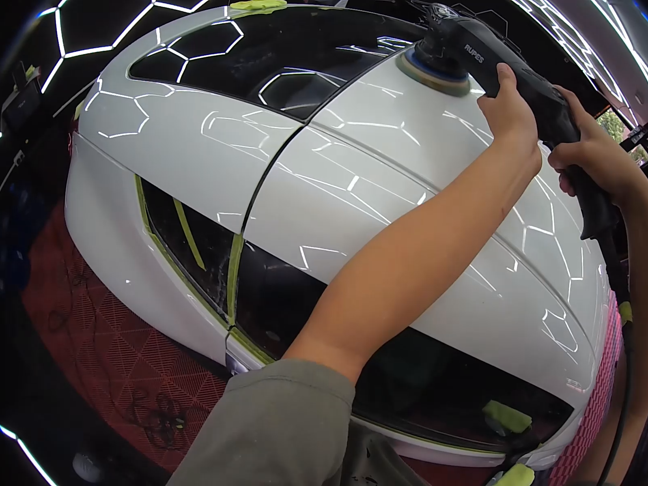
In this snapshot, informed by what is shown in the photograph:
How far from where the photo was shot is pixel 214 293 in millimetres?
378

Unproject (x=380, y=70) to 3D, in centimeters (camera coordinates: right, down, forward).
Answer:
(15.4, -51.2, 59.2)

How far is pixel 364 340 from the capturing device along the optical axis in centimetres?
15.9

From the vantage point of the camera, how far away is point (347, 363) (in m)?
0.153

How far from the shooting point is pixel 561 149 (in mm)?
137

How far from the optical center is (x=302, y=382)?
5.39 inches

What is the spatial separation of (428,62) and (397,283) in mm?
351

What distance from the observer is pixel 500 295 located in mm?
247

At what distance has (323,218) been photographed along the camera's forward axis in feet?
1.168

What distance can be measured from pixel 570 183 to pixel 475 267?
15.6 cm

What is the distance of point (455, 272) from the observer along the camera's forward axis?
0.170 metres

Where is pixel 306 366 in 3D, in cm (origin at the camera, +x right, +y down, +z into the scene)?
(-1.2, 7.8, 14.4)

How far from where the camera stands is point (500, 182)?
0.149 m

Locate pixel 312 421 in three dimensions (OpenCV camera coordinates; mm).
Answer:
(-9, 105, 120)
